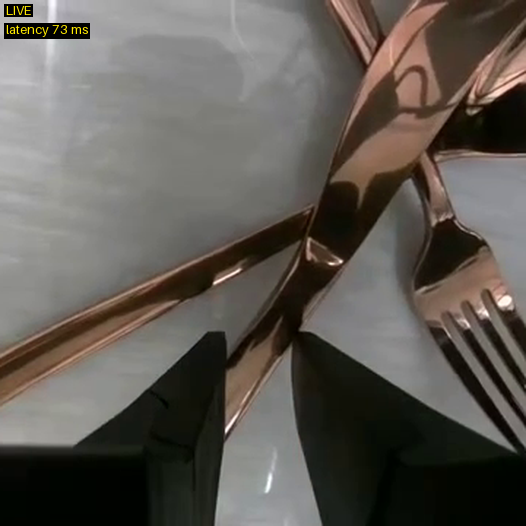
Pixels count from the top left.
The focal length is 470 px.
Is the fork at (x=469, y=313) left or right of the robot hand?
Right
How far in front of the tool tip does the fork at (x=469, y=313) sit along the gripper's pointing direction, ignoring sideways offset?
About 17mm
